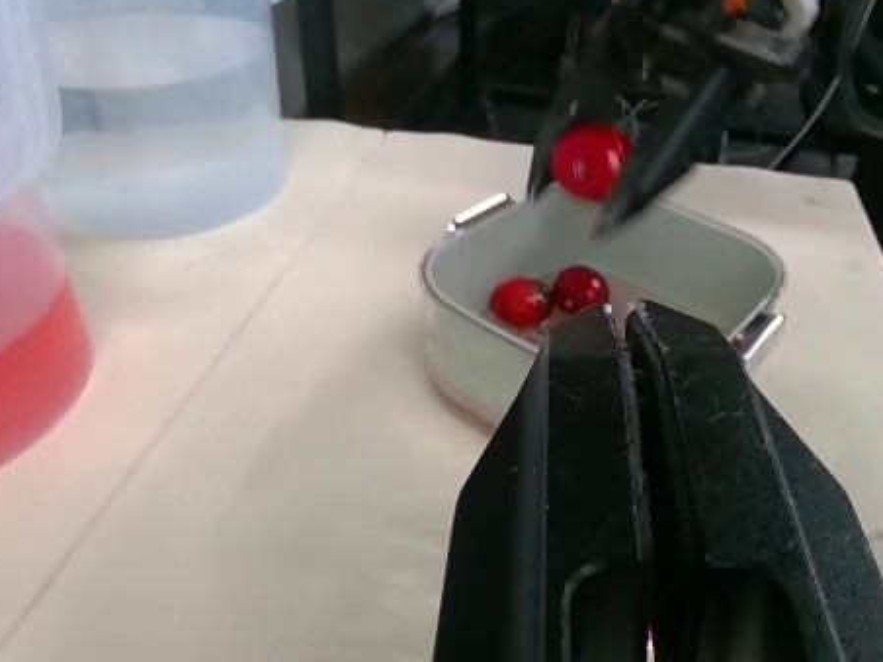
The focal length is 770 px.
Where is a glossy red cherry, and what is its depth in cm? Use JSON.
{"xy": [590, 155], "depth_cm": 28.3}
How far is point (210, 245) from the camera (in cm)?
50.0
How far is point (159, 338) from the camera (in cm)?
42.3
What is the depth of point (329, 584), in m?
0.303
